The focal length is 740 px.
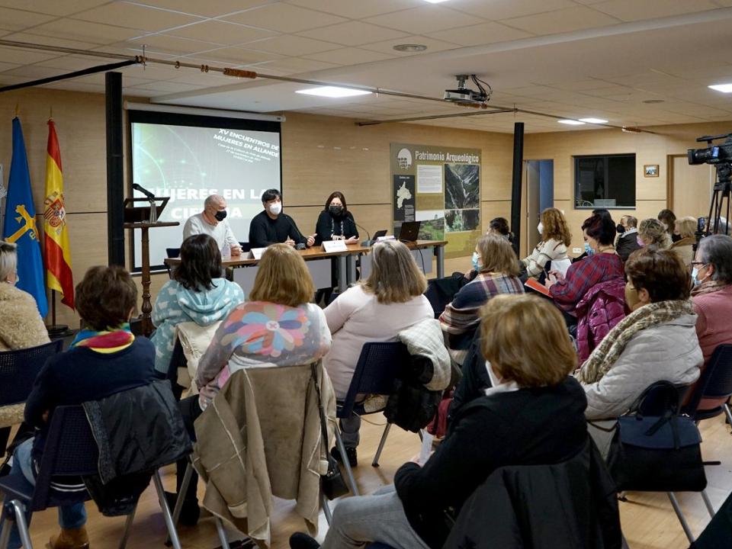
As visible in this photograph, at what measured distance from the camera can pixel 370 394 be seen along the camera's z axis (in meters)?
3.47

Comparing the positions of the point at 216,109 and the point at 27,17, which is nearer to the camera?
the point at 27,17

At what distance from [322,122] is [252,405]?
840cm

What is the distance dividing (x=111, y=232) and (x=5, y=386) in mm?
3104

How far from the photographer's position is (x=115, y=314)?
2718 mm

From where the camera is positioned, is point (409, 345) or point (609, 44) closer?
point (409, 345)

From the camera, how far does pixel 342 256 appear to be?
8.03m

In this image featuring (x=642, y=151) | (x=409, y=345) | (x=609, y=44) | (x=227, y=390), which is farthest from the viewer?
(x=642, y=151)

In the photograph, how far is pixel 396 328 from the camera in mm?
3479

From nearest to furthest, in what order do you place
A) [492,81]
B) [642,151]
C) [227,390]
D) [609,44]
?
[227,390], [609,44], [492,81], [642,151]

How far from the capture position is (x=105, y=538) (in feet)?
10.7

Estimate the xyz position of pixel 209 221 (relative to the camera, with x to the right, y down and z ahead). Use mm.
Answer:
(-1436, -487, 6910)

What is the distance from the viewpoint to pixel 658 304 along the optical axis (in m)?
2.82

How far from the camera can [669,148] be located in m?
12.7

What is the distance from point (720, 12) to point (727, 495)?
9.97 ft

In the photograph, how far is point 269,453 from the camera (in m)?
2.91

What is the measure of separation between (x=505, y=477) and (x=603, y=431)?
1.06m

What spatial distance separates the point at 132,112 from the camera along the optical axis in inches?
330

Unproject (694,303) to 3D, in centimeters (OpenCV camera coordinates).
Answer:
(151, 13, 335)

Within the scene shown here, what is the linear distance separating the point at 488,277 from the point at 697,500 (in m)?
1.55

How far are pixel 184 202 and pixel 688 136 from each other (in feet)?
27.7

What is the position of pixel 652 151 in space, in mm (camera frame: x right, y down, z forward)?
(5052, -2174, 12903)

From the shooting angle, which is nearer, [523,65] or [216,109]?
[523,65]
